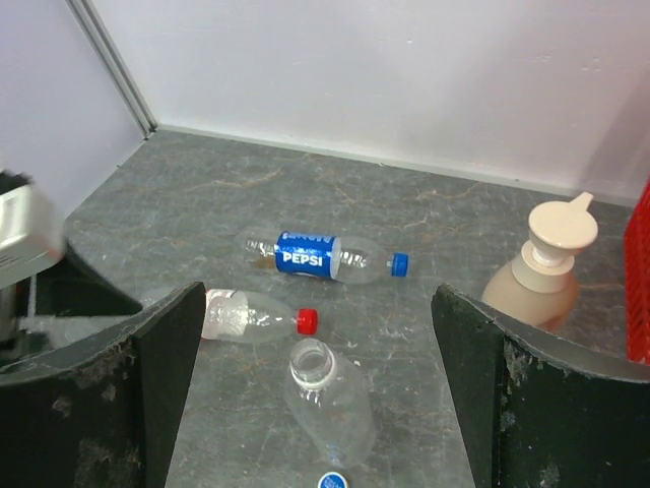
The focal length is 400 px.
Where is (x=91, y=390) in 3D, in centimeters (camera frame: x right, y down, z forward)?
(-4.5, 2.8, 7.6)

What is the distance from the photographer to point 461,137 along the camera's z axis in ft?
2.071

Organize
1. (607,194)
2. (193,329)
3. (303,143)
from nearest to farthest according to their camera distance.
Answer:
(193,329), (607,194), (303,143)

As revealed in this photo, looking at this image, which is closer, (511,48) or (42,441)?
(42,441)

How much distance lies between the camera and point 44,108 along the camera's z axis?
721mm

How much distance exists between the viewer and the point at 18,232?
18.4 centimetres

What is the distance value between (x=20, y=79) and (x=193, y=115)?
296mm

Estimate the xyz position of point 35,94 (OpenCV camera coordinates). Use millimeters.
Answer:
(-514, -269, 702)

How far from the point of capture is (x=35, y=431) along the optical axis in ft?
0.201

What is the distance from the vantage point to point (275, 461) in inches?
16.42

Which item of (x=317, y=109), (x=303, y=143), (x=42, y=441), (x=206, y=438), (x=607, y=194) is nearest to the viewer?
(x=42, y=441)

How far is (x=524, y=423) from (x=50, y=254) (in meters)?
0.215

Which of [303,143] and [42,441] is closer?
[42,441]

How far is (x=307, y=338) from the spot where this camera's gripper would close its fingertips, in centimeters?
36.7

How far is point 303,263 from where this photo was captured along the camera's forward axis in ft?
1.710

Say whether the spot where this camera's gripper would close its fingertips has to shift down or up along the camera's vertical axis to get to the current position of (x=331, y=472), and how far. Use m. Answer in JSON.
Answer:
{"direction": "down", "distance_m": 0.214}

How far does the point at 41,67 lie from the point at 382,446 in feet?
2.696

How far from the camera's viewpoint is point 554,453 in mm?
74

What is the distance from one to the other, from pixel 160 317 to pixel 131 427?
1.13 inches

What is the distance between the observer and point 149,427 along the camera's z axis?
10.2 centimetres

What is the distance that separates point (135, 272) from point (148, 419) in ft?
1.870

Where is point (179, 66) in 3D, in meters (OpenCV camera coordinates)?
(-0.277, -0.344, 0.761)

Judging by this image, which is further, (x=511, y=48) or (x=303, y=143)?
(x=303, y=143)

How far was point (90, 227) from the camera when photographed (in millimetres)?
699

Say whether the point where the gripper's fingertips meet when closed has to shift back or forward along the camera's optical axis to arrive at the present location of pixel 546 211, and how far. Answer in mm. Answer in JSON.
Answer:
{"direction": "forward", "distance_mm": 168}

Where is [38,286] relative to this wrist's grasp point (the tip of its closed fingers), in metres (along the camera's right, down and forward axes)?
(-0.207, 0.012, 0.139)

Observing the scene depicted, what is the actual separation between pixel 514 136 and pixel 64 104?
80.3 centimetres
